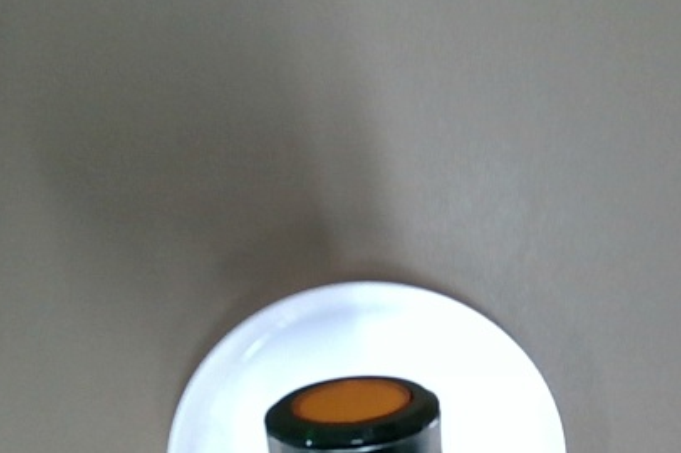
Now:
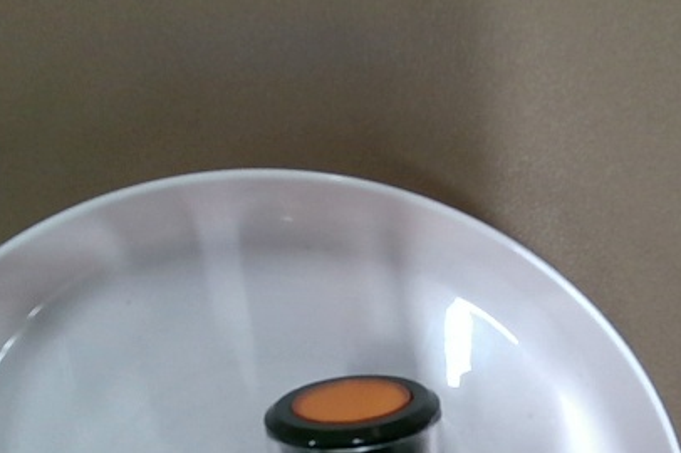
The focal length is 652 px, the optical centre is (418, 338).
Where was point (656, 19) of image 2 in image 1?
[526, 190]
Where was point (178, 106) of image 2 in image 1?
[305, 251]
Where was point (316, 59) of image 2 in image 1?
[367, 224]
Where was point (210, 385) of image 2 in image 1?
hidden
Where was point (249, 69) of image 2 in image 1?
[336, 231]
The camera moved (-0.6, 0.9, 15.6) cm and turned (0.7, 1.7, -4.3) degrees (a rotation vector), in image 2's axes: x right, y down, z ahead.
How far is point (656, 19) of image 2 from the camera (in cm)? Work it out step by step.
Same point in image 1: (526, 190)
Lens distortion: small
With the camera's turn undone = (526, 190) rotated by (-0.7, -1.7, 4.3) degrees = (516, 207)
Shift in y = 207 - 19 = 188 px
Pixels from centre = 207 - 338 = -131 px
Depth = (focal length × move down - pixels from centre × move ahead) / shift = (652 × 0.9 - (-131) × 15.6) / 188 = (586.8 - (-2043.6)) / 188 = 2630.4 / 188 = 14.0 cm
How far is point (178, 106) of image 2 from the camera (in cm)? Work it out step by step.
Same point in image 1: (305, 251)
Lens distortion: small
With the camera's turn undone = (305, 251) rotated by (-0.7, -1.7, 4.3) degrees = (292, 250)
Shift in y = 250 - 106 = 144 px
Pixels from centre = 250 - 338 = -88 px
Depth = (focal length × move down - pixels from centre × move ahead) / shift = (652 × 0.9 - (-88) × 15.6) / 144 = (586.8 - (-1372.8)) / 144 = 1959.6 / 144 = 13.6 cm
